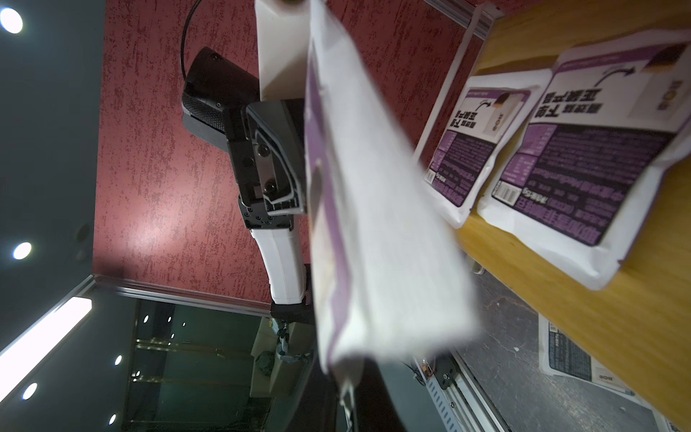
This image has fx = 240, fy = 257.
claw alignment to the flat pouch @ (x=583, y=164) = 5 inches right; 2 inches up.
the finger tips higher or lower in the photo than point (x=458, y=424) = Higher.
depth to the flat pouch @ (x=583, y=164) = 5 inches.
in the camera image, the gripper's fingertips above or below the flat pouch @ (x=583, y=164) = Below.
